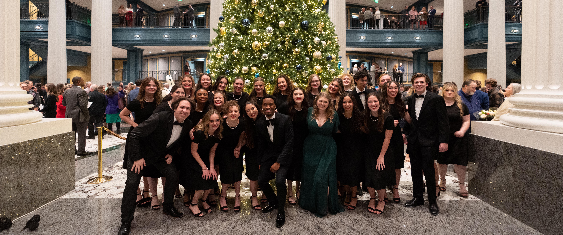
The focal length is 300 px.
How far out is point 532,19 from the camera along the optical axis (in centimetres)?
325

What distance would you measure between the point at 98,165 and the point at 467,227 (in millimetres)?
5353

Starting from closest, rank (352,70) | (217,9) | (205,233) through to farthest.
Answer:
(205,233) → (217,9) → (352,70)

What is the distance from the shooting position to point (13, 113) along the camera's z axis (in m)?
3.29

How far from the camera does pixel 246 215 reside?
11.4 ft

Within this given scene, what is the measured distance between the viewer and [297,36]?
6.13 m

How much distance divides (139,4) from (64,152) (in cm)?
2290

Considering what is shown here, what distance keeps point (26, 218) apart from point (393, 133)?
13.8 ft

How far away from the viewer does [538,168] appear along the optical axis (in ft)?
9.18

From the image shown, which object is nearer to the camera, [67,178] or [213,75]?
[67,178]

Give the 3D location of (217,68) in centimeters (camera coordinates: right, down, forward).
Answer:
(-135, -102, 634)

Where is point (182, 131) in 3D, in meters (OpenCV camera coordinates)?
(-1.09, 0.16, 3.33)

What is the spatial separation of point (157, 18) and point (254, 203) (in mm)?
22969

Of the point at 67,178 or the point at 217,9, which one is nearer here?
the point at 67,178

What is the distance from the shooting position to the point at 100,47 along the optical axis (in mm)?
15281

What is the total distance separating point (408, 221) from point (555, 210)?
1.25 meters

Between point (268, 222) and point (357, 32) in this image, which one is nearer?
point (268, 222)

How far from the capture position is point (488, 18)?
1502cm

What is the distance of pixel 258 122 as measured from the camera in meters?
3.51

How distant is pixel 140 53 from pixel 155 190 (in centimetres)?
2151

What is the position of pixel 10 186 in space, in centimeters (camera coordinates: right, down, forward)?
(-273, 69, 306)

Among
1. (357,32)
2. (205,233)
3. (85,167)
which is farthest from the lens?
(357,32)

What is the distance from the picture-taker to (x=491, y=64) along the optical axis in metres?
14.4
